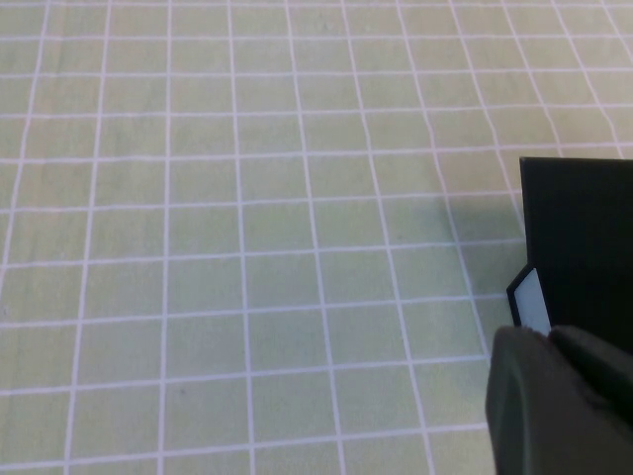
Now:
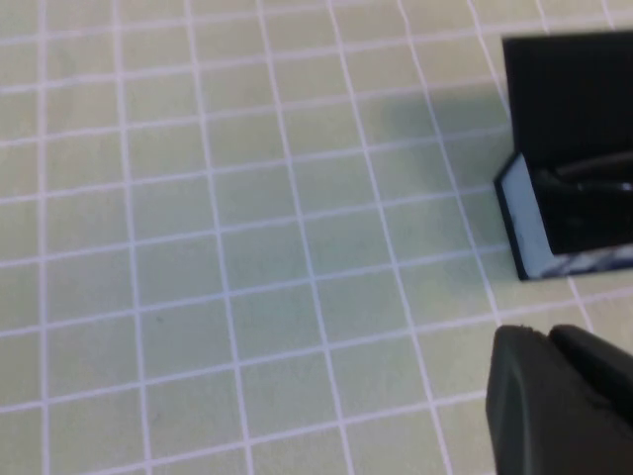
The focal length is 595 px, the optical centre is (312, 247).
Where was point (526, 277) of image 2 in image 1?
hidden
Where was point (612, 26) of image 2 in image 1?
[621, 155]
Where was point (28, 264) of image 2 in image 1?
[63, 327]
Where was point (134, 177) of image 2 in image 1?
[171, 253]
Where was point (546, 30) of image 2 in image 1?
[561, 154]
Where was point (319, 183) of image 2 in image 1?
[343, 275]
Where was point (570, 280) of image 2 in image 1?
hidden
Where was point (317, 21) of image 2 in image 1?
[352, 126]
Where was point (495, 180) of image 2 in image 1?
[508, 289]
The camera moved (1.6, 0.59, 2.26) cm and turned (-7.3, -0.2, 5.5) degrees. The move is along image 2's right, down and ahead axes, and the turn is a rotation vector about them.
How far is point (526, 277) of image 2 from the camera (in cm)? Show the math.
Match in image 1: hidden, so can't triangulate
Estimated depth ~ 33.7 cm
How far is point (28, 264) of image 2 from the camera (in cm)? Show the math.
Match in image 1: (63, 327)
Lens distortion: small
Without the rotation = (63, 327) rotated by (7.3, 0.2, -5.5) degrees = (73, 274)
Shift in x = 73 - 28 = 45 px
Pixels from centre = 73 - 312 = -239 px
Depth = (focal length * move right - pixels from centre * move ahead) / shift = (595 * 1.6 - (-239) * 2.26) / 45 = (952 - (-540.14)) / 45 = 1492.14 / 45 = 33.2 cm
